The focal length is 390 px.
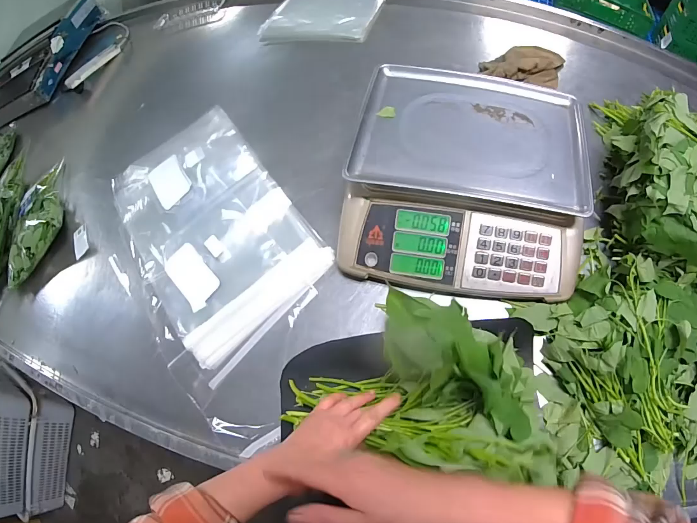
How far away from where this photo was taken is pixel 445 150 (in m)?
0.507

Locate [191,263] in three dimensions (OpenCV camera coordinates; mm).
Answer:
(-254, -2, 592)

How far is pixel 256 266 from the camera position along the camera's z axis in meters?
0.591

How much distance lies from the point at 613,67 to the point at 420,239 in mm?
710

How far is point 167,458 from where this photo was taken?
48.85 inches

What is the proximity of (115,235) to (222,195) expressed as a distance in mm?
244

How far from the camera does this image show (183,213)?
2.034ft

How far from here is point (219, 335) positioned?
0.552 meters

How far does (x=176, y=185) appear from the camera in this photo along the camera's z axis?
2.086 ft

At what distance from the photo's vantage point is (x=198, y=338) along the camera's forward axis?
0.552 metres

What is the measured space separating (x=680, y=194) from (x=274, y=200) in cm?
60.5

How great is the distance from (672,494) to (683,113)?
622 mm

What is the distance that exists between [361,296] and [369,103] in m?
0.281

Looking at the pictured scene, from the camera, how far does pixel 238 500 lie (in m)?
0.307

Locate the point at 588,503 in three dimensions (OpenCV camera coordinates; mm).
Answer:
(173, 183, 212)

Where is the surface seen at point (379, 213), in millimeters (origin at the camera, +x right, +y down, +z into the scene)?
(41, -64, 527)

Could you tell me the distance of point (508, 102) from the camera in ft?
1.765

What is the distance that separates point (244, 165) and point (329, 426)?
44.2 cm
